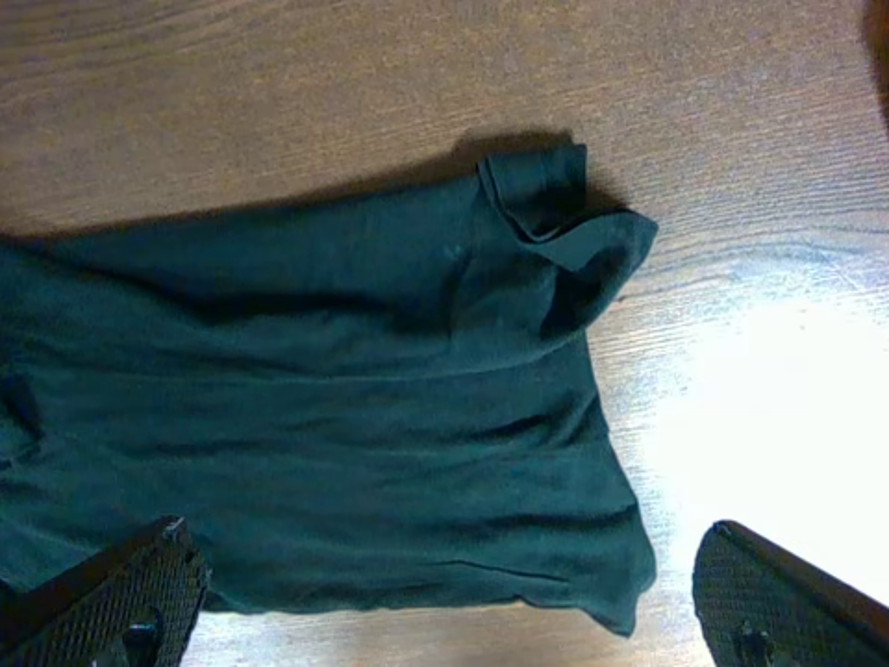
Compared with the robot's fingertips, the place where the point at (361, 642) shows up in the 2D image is lower.
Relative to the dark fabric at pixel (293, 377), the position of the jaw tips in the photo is lower.
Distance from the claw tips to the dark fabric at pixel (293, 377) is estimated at 25 centimetres.
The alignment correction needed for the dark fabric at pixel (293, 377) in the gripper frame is 9 centimetres to the left and 9 centimetres down.
